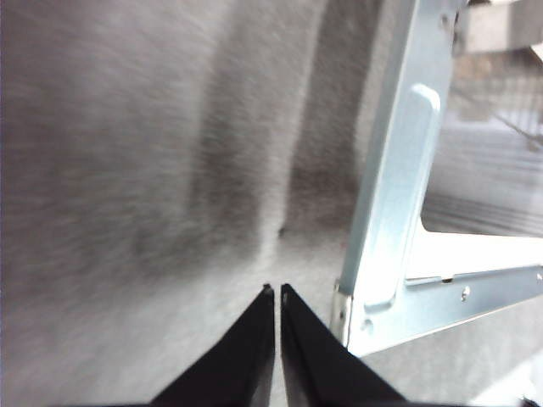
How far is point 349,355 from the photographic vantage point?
0.260 feet

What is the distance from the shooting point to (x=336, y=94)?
157mm

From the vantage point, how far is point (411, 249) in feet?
0.446

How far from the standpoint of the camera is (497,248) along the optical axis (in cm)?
20.1

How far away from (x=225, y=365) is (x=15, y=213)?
0.206 ft

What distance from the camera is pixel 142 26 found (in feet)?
0.343

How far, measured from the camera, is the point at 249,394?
0.239 ft

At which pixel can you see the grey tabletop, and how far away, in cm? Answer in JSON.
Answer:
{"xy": [127, 169], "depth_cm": 10.9}

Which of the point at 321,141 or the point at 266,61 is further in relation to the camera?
the point at 321,141

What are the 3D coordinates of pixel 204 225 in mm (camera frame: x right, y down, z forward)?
(-24, 7, 129)

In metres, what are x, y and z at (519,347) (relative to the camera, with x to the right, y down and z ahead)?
(0.271, 0.161, 0.432)

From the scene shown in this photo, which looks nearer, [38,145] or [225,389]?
[225,389]

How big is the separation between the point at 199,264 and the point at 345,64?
0.322 feet

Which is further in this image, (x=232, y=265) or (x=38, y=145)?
(x=232, y=265)

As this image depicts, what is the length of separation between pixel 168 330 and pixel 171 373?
16mm

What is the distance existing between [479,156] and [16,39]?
0.846ft

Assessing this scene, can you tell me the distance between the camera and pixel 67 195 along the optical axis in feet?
0.328

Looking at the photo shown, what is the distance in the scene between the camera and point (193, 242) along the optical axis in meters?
0.127
